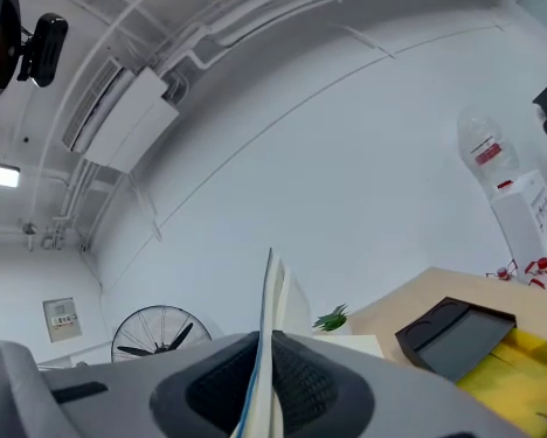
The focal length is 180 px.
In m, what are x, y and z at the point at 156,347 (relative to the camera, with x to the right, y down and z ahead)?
(-0.820, 0.859, 0.881)

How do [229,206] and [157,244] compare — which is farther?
[157,244]

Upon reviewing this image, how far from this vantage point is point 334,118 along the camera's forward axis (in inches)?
43.33

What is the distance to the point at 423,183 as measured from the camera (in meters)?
0.85

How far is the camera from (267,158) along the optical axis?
121.2cm

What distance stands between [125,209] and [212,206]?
1.38 metres

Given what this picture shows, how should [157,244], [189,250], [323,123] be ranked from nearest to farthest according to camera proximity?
[323,123], [189,250], [157,244]

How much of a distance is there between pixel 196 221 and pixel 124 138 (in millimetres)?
1030

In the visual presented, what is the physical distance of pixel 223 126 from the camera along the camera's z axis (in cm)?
141.2

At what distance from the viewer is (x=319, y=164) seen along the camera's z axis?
1.08 m

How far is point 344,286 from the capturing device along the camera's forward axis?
0.91 metres

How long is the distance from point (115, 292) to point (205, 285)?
162.8 centimetres

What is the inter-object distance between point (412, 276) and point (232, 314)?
1168 millimetres

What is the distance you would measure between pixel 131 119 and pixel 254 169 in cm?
115.6

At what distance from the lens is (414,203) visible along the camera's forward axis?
0.86 metres

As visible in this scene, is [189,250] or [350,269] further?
[189,250]

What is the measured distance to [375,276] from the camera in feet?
2.84

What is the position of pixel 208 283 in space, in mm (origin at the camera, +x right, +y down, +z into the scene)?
(-485, 469, 1207)

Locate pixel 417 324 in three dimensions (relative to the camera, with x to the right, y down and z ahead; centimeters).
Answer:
(39.3, 26.7, 34.4)

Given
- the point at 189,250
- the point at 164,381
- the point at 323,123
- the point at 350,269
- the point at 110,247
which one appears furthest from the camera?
the point at 110,247

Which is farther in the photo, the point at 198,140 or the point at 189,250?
the point at 198,140

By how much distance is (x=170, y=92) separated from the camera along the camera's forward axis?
1243 mm

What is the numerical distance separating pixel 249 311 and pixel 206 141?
1411 millimetres
